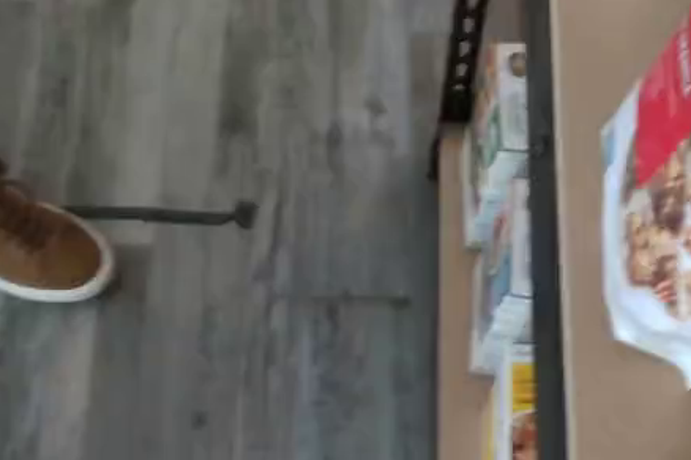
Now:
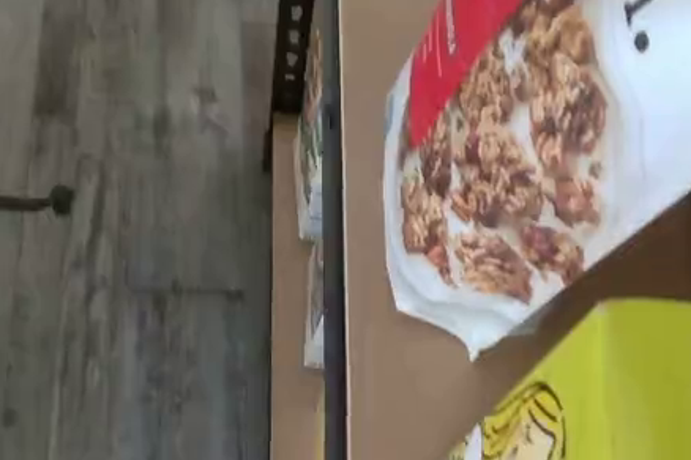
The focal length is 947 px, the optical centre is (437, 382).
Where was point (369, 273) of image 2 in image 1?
[587, 303]
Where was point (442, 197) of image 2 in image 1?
[674, 234]
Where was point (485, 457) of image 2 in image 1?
out of view
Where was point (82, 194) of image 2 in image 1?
[263, 208]
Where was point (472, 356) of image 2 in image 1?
[690, 385]
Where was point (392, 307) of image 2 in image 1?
[607, 336]
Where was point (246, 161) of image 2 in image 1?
[413, 173]
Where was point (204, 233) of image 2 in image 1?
[373, 244]
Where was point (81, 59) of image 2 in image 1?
[260, 79]
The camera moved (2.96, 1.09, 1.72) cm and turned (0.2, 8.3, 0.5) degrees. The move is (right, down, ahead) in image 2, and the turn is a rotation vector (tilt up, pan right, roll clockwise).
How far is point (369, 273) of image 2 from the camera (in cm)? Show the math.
Same point in image 1: (587, 303)
Lens distortion: small
With the camera's turn undone = (587, 303) rotated by (-0.2, -8.3, -0.5) degrees = (448, 307)
Parallax in x = 448 - 369 = 79 px
Pixels from centre = 448 - 437 = 11 px
Depth = (focal length * move right - pixels from centre * move ahead) / parallax = (947 * 2.96 - 11 * 1.72) / 79 = (2803.12 - 18.92) / 79 = 2784.2 / 79 = 35.2 cm
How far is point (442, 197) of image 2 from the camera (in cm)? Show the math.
Same point in image 1: (674, 234)
Lens distortion: small
With the camera's turn undone = (674, 234) rotated by (-0.2, -8.3, -0.5) degrees = (531, 240)
Parallax in x = 531 - 442 = 89 px
Pixels from centre = 531 - 437 = 94 px
Depth = (focal length * move right - pixels from centre * move ahead) / parallax = (947 * 2.96 - 94 * 1.72) / 89 = (2803.12 - 161.68) / 89 = 2641.44 / 89 = 29.7 cm
